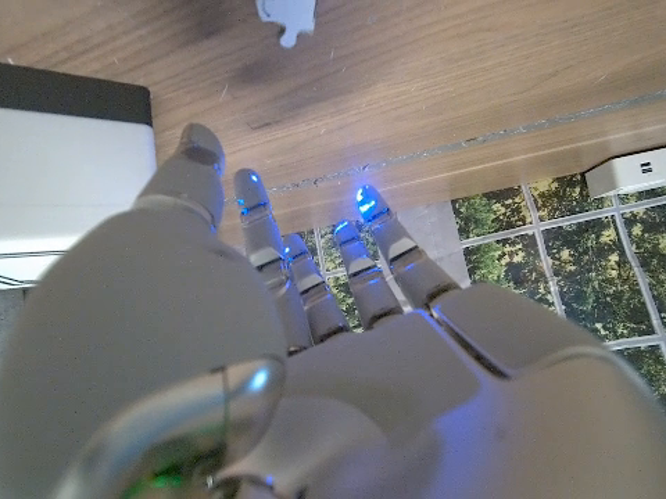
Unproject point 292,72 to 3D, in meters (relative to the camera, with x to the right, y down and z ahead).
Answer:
(-0.025, -0.097, 0.187)

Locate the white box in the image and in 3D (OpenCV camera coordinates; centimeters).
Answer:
[17, 180], at (-15.2, -3.0, 14.8)

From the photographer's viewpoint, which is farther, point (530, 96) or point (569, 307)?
point (569, 307)

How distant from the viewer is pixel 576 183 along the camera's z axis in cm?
54.6

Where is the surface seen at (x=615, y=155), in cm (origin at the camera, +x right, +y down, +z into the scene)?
(42.3, -12.9, 47.6)

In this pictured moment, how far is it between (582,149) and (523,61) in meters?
0.281

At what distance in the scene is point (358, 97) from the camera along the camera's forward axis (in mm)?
223

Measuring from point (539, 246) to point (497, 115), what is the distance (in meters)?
0.352

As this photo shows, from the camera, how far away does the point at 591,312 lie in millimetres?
517

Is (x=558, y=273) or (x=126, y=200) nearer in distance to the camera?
(x=126, y=200)

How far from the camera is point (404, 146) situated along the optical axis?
0.317 metres

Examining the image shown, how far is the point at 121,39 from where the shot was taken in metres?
0.146

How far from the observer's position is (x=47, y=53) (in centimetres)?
14.6

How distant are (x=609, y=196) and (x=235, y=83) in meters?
0.633

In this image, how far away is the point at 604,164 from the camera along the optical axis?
49.0 cm

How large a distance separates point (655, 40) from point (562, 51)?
6.7 cm

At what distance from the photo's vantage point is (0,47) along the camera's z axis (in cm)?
13.9

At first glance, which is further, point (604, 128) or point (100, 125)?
point (604, 128)
